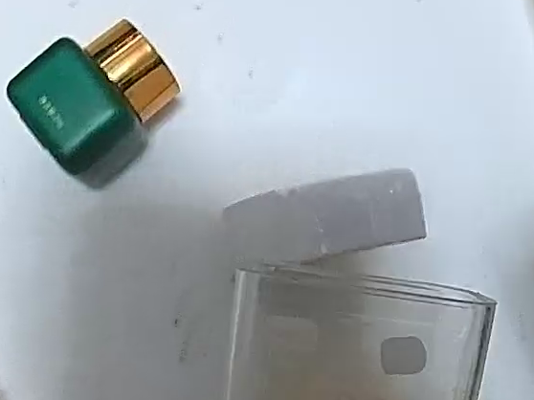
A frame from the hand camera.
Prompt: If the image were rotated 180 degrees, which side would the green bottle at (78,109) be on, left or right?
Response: Right.

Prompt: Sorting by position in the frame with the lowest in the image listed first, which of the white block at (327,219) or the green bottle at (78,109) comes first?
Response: The white block.

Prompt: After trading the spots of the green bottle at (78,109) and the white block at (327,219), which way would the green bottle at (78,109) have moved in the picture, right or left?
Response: Right.

